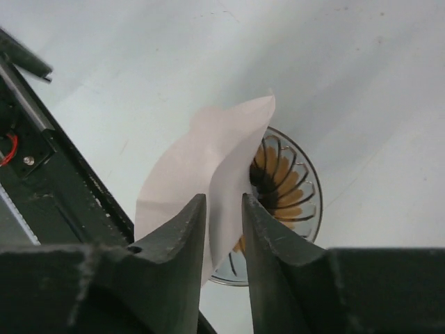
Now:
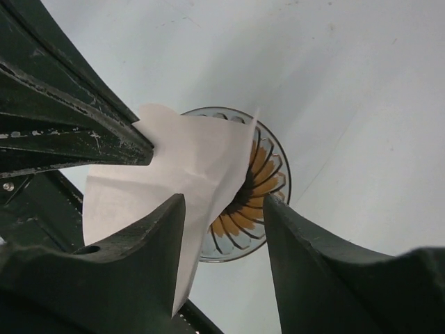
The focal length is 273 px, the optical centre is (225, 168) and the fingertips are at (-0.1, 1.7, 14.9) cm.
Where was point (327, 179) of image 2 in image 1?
[351, 199]
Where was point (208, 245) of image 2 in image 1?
[222, 265]
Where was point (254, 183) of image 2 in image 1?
[278, 194]
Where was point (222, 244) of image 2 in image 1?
[236, 266]
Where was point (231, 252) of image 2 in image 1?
[245, 278]
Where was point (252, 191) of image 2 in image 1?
[277, 203]
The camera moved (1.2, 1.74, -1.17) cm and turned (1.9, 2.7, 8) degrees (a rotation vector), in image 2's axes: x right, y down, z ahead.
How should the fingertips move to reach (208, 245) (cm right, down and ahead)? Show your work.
Match in image 1: (222, 265)
Lens distortion: small
Without the rotation = (222, 265) rotated by (-1.9, -2.7, -8) degrees = (223, 276)
Parallax in y = 276 − 245 = 31 px
Pixels from centre = 276 − 168 = 108 px
Depth = (focal length × move down − pixels from centre × move ahead) / parallax = (273 × 1.74 − 108 × (-1.17)) / 31 = (475.02 − (-126.36)) / 31 = 601.38 / 31 = 19.4 cm
Right of the camera = (x − centre x) × depth / focal length = (208 − 225) × 19.4 / 273 = -1.2 cm
Down from the camera = (y − centre y) × depth / focal length = (245 − 168) × 19.4 / 273 = 5.5 cm
Offset = (right, down, depth) − fingertips = (-1.2, 5.5, 19.4) − (-0.1, 1.7, 14.9) = (-1.1, 3.8, 4.5) cm
Between the fingers? no
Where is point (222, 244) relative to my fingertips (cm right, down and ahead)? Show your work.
Match in image 1: (236, 266)
Lens distortion: small
Without the rotation = (236, 266) rotated by (-1.9, -2.7, -8) degrees = (238, 274)
Parallax in y = 274 − 244 = 30 px
Pixels from centre = 274 − 168 = 106 px
Depth = (focal length × move down − pixels from centre × move ahead) / parallax = (273 × 1.74 − 106 × (-1.17)) / 30 = (475.02 − (-124.02)) / 30 = 599.04 / 30 = 20.0 cm
Right of the camera = (x − centre x) × depth / focal length = (222 − 225) × 20.0 / 273 = -0.2 cm
Down from the camera = (y − centre y) × depth / focal length = (244 − 168) × 20.0 / 273 = 5.6 cm
Offset = (right, down, depth) − fingertips = (-0.2, 5.6, 20.0) − (-0.1, 1.7, 14.9) = (-0.1, 3.9, 5.1) cm
Between the fingers? no
